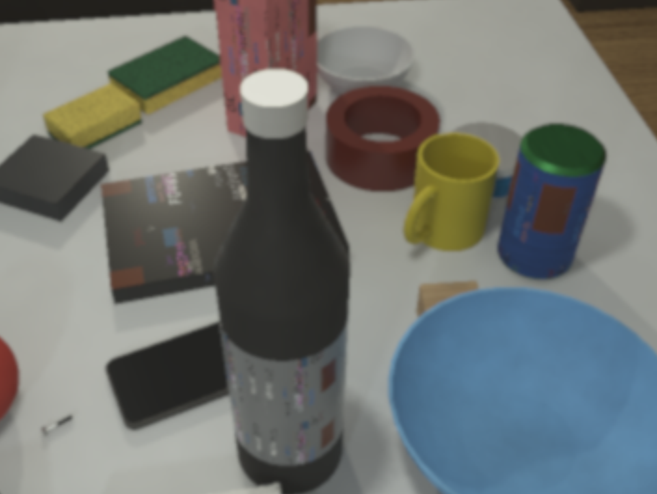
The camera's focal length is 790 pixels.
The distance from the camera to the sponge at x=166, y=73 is 87 cm.
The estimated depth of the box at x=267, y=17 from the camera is 71 cm.
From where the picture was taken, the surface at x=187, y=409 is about 58 cm away.
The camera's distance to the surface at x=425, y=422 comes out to 56 cm.
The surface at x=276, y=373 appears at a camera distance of 44 cm.
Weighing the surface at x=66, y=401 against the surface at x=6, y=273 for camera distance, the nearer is the surface at x=66, y=401.
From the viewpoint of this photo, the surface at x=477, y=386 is 60 cm away.
